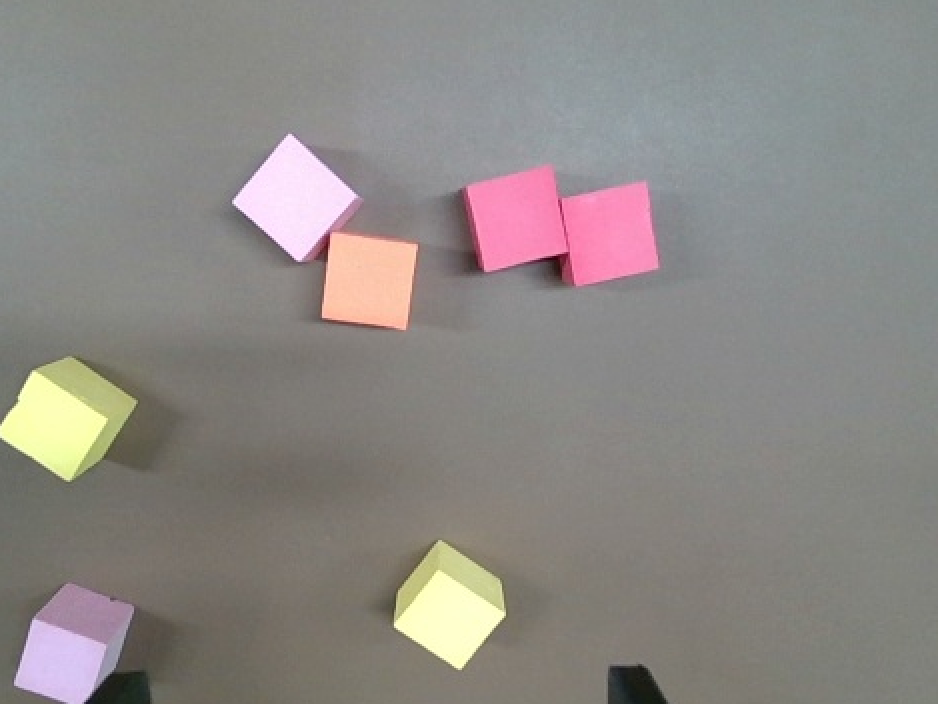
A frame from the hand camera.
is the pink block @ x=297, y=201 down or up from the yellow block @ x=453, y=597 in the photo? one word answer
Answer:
Up.
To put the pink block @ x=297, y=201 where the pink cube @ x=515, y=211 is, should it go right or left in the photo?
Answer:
Right.
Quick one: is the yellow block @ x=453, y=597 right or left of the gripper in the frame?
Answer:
Right.
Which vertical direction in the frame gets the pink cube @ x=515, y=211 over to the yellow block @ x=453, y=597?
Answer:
Down.
